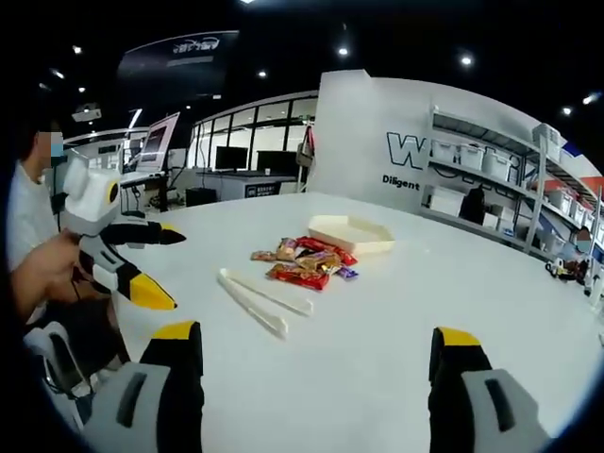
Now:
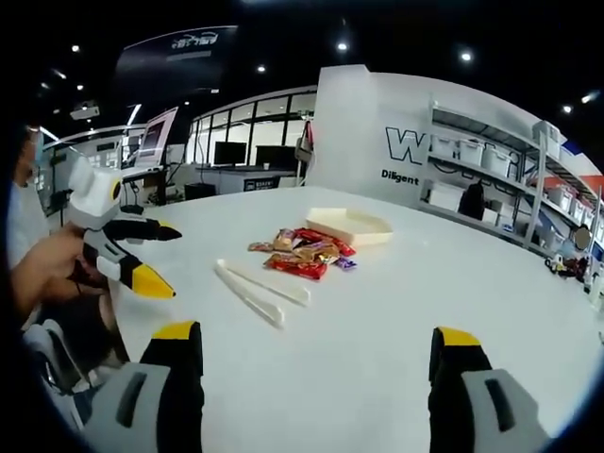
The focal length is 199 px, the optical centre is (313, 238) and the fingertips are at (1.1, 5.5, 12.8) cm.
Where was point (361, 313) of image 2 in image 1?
[364, 323]
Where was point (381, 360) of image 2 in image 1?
[382, 368]
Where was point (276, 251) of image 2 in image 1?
[279, 261]
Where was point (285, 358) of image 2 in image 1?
[288, 367]
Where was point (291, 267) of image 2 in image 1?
[293, 277]
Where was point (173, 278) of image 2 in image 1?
[173, 289]
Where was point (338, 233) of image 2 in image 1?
[340, 242]
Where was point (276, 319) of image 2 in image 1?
[279, 330]
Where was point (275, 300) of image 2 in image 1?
[278, 311]
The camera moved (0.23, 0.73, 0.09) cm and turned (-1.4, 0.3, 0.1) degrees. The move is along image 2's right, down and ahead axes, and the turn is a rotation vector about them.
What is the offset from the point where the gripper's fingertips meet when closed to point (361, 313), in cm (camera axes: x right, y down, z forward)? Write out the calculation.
In image 1: (364, 323)
Lens distortion: small
Without the rotation = (364, 323) rotated by (1.4, -0.3, -0.1) degrees = (363, 317)
Parallax in y = 317 - 313 = 4 px, too small to triangulate
Depth by eye ≈ 21.2 cm
Right of the camera ≈ 5.5 cm
Down from the camera ≈ 8.6 cm
From the fingertips = (right, down, depth) - fingertips = (5.5, 8.6, 21.2) - (1.1, 5.5, 12.8) = (4.4, 3.1, 8.4) cm
Is that point where the fingertips would close? no
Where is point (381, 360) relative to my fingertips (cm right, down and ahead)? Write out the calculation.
In image 1: (382, 368)
Lens distortion: too large to triangulate
Depth by eye ≈ 14.8 cm
Right of the camera ≈ 6.2 cm
Down from the camera ≈ 11.1 cm
From the fingertips = (right, down, depth) - fingertips = (6.2, 11.1, 14.8) - (1.1, 5.5, 12.8) = (5.1, 5.6, 2.0) cm
Is that point where the fingertips would close? no
